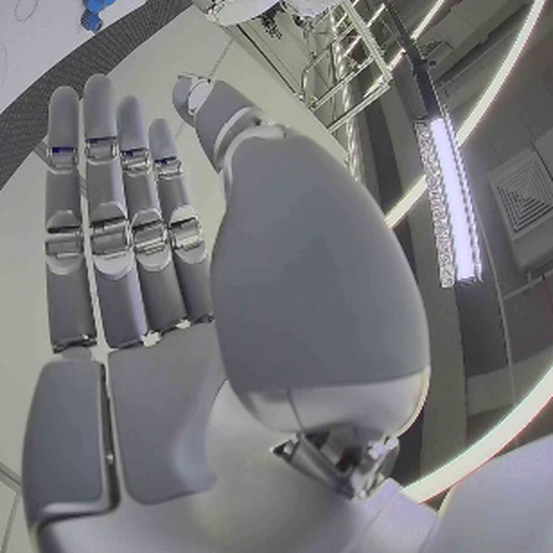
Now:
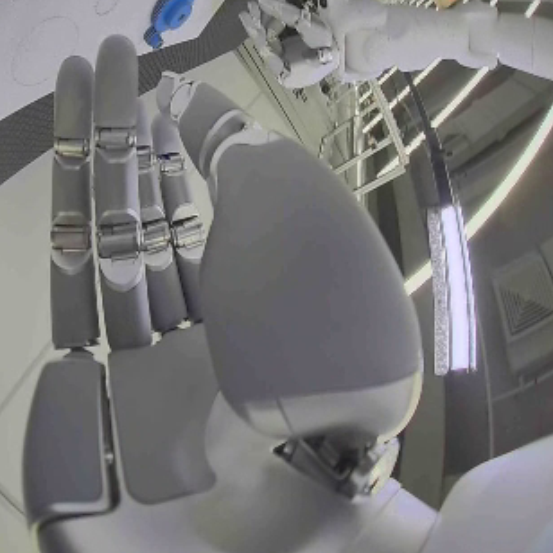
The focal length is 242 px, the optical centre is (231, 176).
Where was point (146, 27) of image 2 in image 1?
[80, 13]
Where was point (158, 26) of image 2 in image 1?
[92, 6]
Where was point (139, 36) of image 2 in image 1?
[75, 24]
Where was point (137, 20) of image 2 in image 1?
[67, 9]
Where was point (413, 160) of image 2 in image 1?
[397, 75]
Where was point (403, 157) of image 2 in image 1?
[386, 74]
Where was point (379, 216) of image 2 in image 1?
[371, 134]
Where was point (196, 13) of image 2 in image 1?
out of view
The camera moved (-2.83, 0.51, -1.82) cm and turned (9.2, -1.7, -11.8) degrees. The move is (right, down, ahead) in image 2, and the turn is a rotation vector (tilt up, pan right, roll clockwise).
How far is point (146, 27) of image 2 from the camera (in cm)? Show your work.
Same point in image 1: (80, 13)
Lens distortion: too large to triangulate
Estimated depth ~ 26.7 cm
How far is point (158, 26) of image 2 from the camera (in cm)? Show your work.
Same point in image 1: (92, 6)
Lens distortion: too large to triangulate
Estimated depth ~ 25.9 cm
